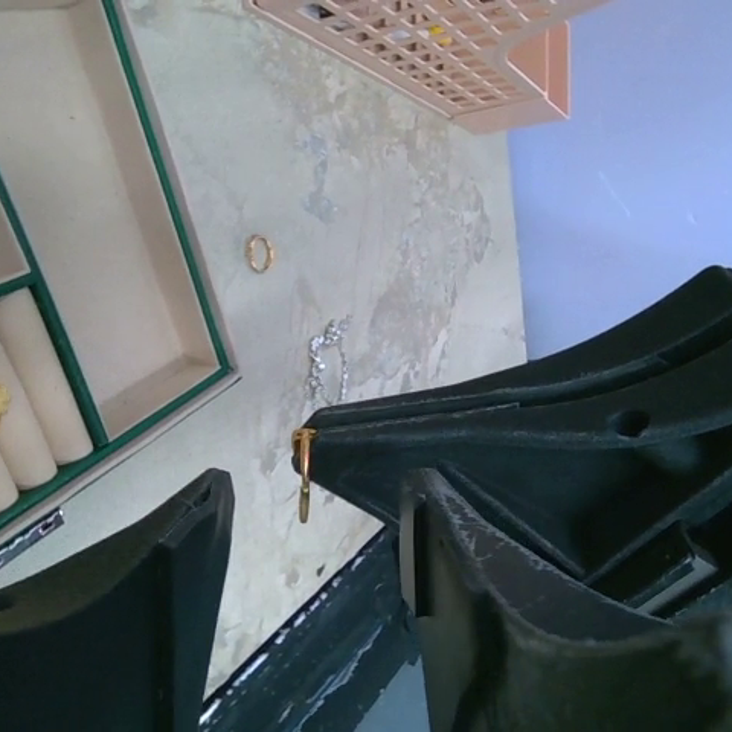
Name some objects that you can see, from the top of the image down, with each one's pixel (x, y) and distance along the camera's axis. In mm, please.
- pink plastic basket: [485, 66]; 469 mm
- silver chain bracelet: [334, 334]; 448 mm

